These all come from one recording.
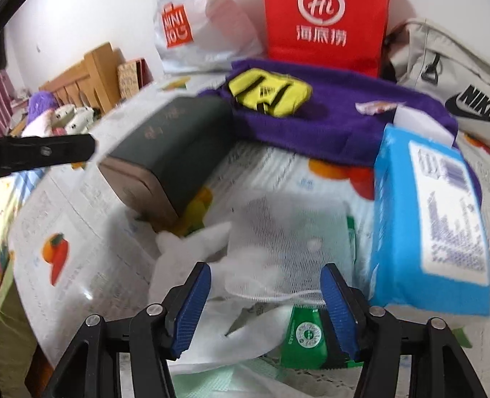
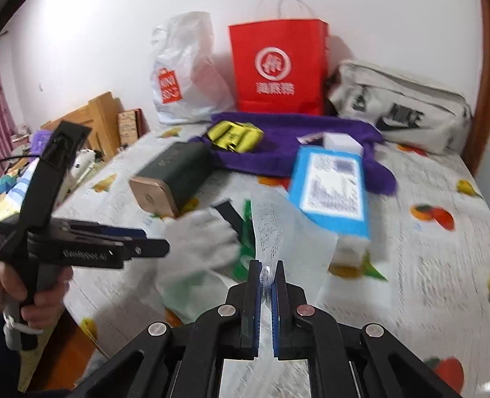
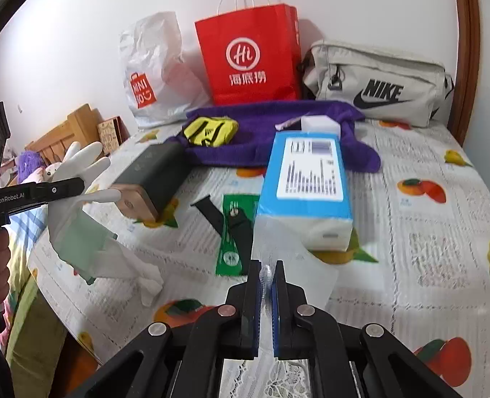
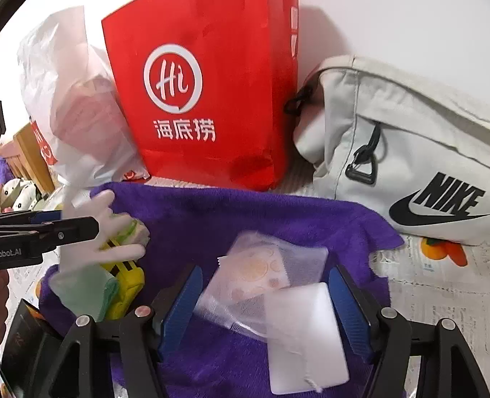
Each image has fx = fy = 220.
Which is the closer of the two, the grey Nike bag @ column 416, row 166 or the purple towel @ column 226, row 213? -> grey Nike bag
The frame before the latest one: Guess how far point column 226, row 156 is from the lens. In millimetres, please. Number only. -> 344
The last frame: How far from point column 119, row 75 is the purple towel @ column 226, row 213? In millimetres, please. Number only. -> 239
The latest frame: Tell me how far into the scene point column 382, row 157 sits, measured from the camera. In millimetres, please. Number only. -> 184
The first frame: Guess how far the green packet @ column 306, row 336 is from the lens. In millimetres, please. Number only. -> 106
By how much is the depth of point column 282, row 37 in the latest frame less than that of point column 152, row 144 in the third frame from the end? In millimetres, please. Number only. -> 373
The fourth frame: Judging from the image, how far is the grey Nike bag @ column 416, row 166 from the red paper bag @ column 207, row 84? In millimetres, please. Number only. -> 223
